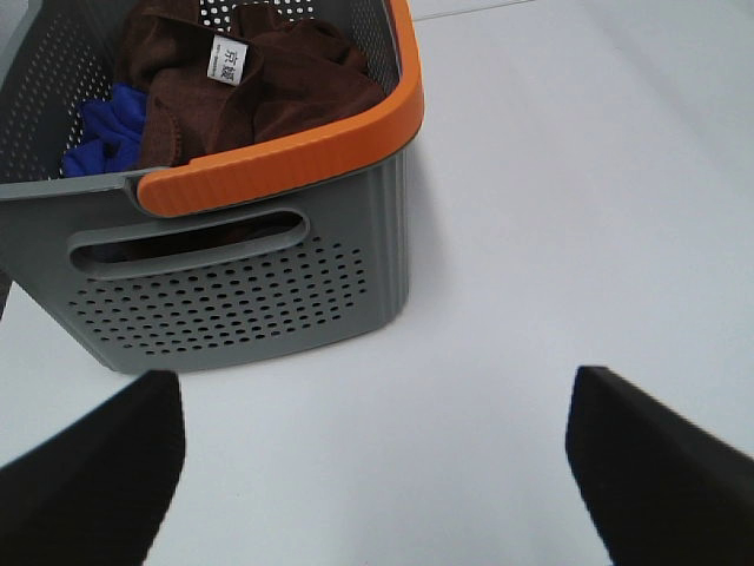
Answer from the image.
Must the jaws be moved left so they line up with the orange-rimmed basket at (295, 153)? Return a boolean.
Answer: True
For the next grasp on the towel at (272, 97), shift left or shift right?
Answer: I'm going with left.
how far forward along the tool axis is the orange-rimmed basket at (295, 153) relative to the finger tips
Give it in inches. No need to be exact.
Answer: I'd say 6 in.
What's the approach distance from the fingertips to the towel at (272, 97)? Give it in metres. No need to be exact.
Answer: 0.38 m or so.
